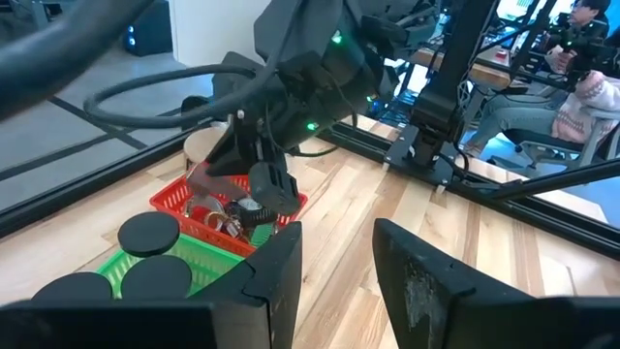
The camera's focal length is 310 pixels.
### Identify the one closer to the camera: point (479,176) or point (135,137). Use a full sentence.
In this photo, of point (479,176) and point (135,137), the one closer to the camera is point (479,176).

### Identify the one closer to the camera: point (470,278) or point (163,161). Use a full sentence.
In this photo, of point (470,278) and point (163,161), the one closer to the camera is point (470,278).

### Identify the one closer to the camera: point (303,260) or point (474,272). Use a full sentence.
In this photo, of point (303,260) and point (474,272), the one closer to the camera is point (474,272).

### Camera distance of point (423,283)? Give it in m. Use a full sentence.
The z-distance from the camera to point (423,283) is 0.069 m.

